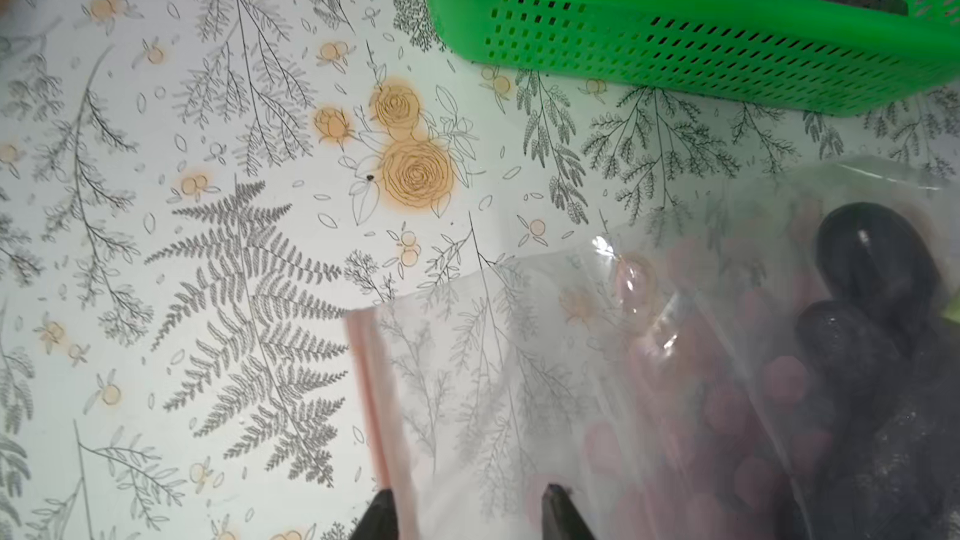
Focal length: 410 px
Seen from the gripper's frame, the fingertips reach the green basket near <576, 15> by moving 52 millimetres right, 104 millimetres up and 169 millimetres forward.
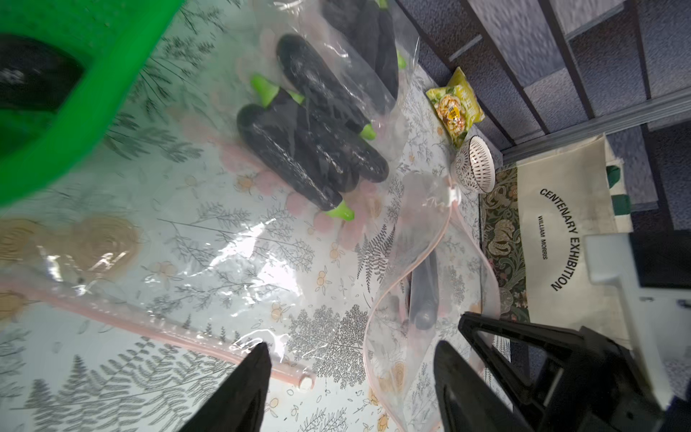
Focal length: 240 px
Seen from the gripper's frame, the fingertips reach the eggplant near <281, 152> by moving 69 millimetres left, 29 millimetres up and 187 millimetres forward.
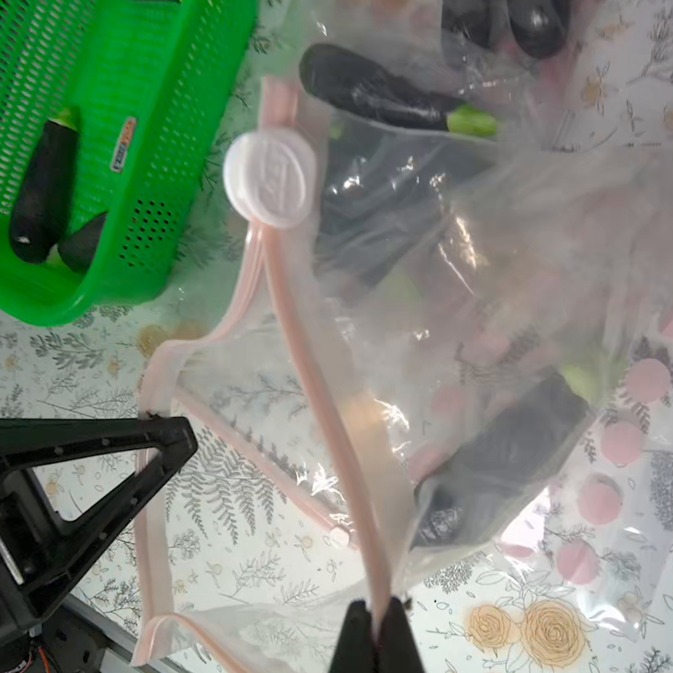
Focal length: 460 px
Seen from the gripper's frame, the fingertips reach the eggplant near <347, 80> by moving 21 millimetres left, 109 millimetres up and 340 millimetres forward.
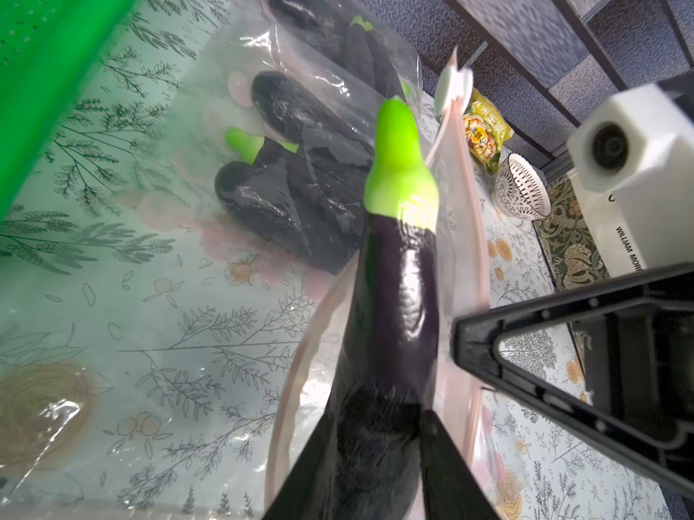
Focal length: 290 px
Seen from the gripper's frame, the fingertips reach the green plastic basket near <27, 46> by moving 131 millimetres left, 105 millimetres up and 70 millimetres forward.
